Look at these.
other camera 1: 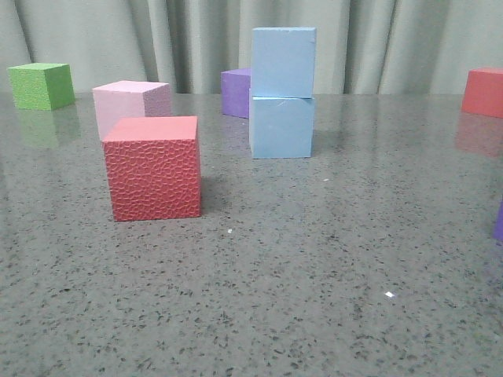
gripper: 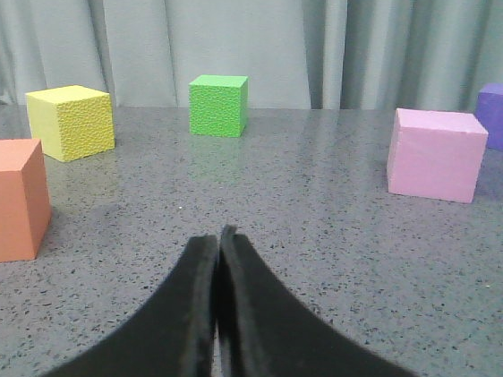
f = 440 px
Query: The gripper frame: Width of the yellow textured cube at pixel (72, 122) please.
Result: That'd be about 0.085 m.
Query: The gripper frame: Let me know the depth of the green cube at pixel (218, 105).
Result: About 0.503 m.
